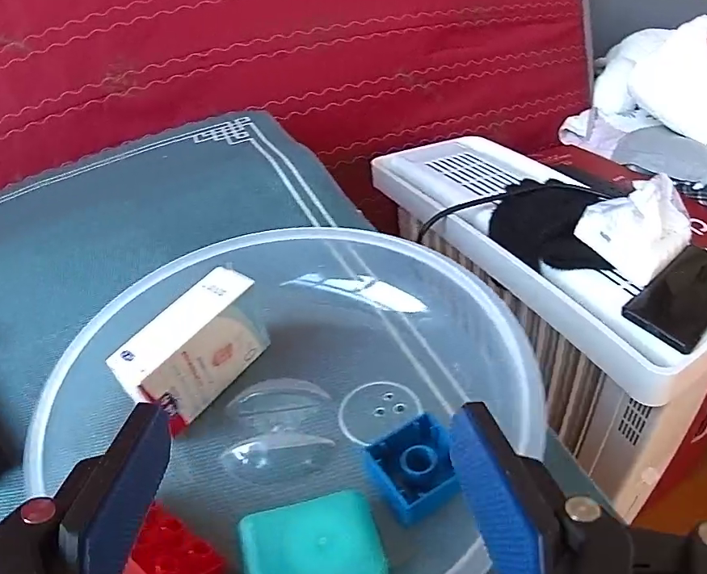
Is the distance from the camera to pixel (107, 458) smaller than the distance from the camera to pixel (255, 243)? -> Yes
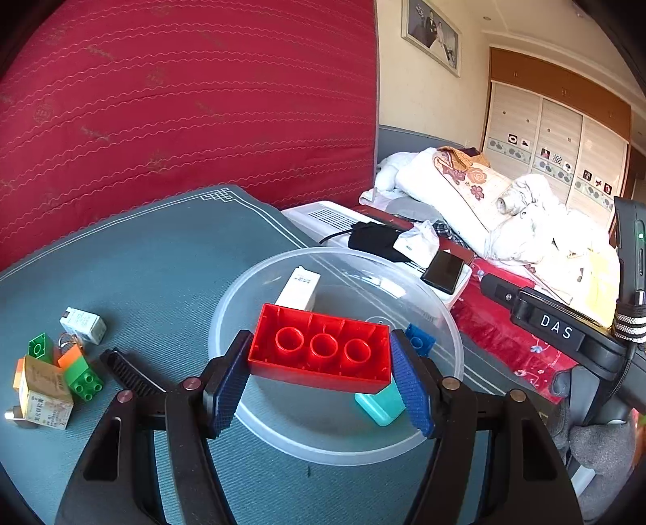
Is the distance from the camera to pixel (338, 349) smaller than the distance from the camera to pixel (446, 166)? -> Yes
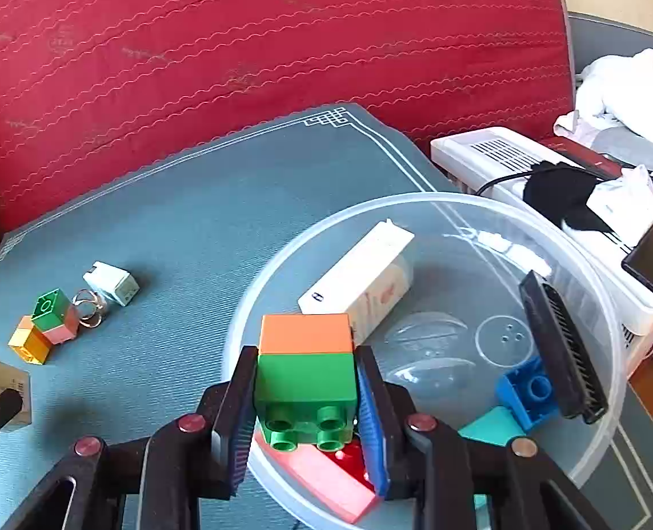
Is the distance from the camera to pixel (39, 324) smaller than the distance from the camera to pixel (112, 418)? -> No
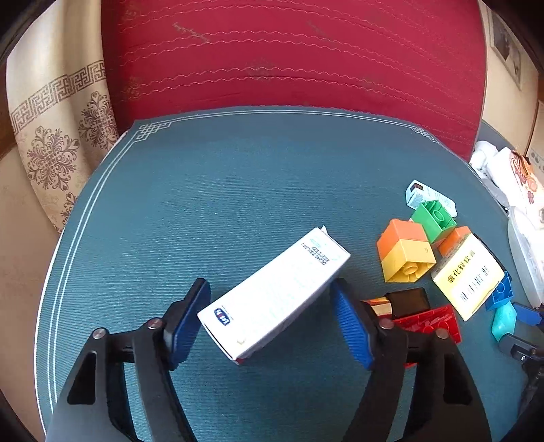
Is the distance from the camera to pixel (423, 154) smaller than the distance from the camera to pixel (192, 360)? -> No
